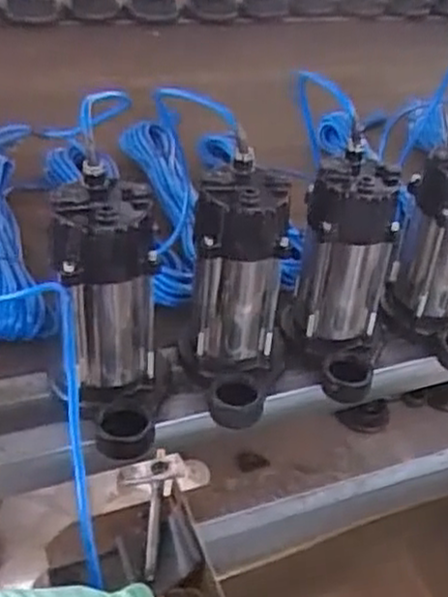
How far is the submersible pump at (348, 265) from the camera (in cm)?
81.5
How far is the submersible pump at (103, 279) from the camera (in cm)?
71.3
